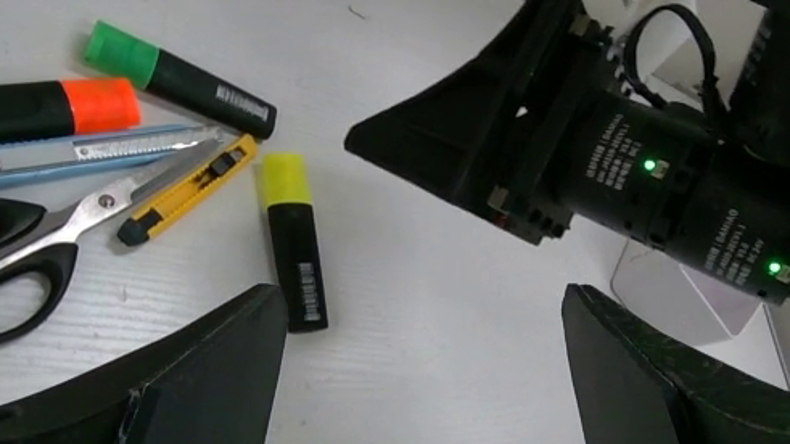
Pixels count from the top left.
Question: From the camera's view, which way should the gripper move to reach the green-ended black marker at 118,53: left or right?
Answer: left

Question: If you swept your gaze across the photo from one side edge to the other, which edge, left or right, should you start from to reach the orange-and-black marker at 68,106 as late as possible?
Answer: right

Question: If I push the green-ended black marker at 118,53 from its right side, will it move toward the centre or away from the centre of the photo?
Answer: away from the centre

